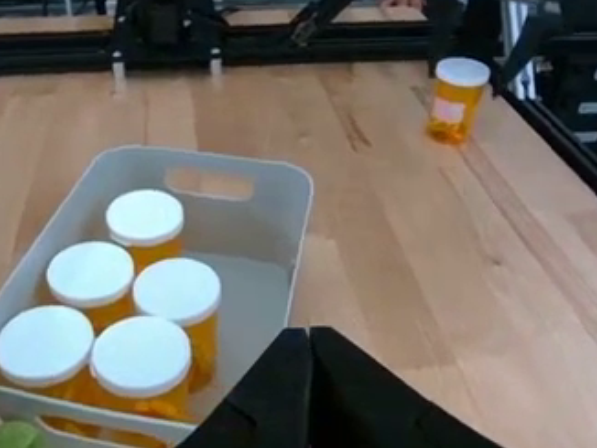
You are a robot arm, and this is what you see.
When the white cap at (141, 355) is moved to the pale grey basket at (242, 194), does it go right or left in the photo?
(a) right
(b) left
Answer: (a)
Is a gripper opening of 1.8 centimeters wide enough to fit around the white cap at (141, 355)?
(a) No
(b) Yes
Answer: (a)
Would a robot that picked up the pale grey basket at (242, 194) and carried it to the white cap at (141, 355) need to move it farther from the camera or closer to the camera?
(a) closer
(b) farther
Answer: (a)
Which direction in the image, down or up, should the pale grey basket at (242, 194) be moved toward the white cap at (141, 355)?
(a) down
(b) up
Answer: (a)
